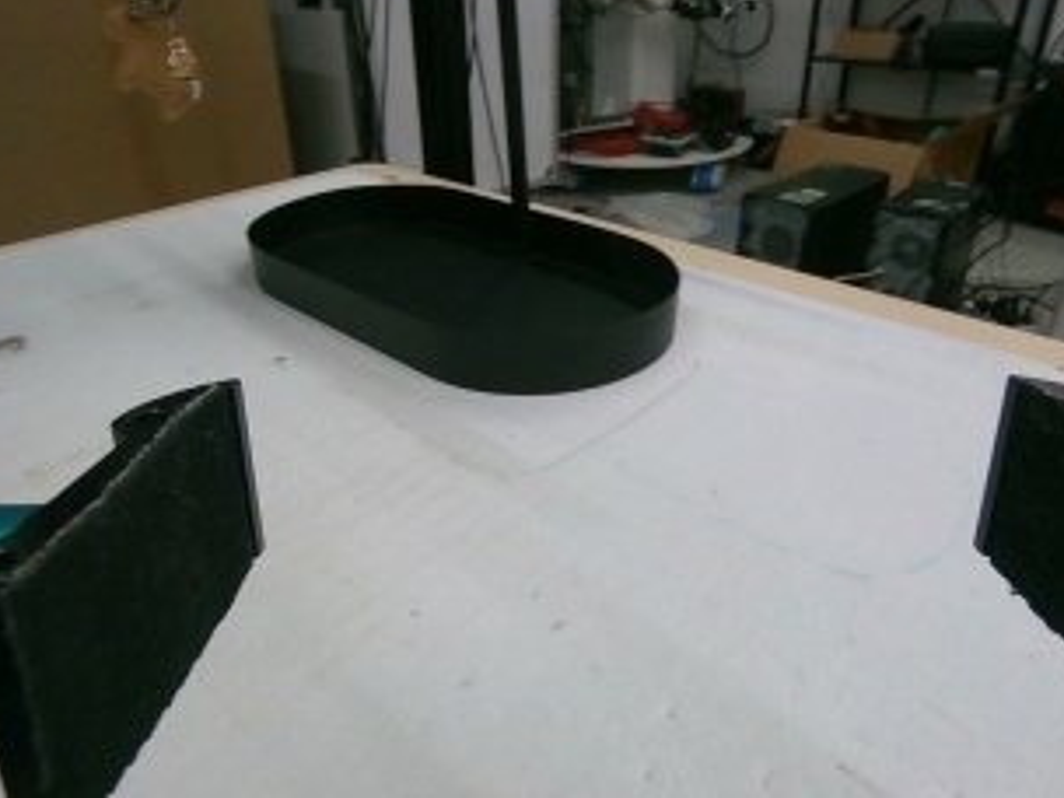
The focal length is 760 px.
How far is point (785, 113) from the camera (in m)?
3.301
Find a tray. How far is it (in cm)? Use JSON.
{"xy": [502, 295], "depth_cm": 44.4}
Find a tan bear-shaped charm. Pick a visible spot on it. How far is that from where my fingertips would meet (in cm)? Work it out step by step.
Where the fingertips would meet: at (594, 421), depth ~ 11.2 cm
Tan bear-shaped charm: at (155, 71), depth ~ 36.6 cm
Forward = object depth - fingertip depth = 36.6 - 11.2 = 25.4 cm
Right of the fingertips ~ -19.2 cm
Down from the fingertips ~ -15.4 cm
Distance = sqrt(forward**2 + right**2 + down**2) = sqrt(25.4**2 + (-19.2)**2 + (-15.4)**2) = 35.4 cm
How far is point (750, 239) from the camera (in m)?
1.693
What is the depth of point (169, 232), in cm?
57.9
